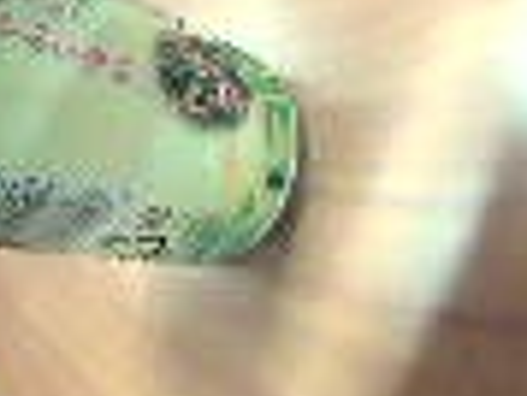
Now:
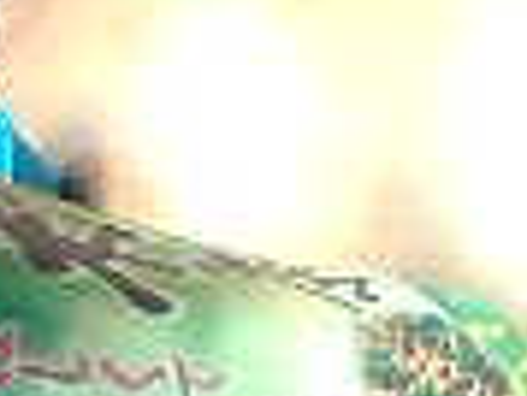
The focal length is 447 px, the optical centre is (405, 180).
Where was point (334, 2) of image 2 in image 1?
out of view
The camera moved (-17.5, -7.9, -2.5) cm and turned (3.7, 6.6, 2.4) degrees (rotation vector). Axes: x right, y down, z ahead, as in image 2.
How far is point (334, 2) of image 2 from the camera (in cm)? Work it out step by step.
In image 1: out of view, so can't triangulate
Depth: about 24.7 cm
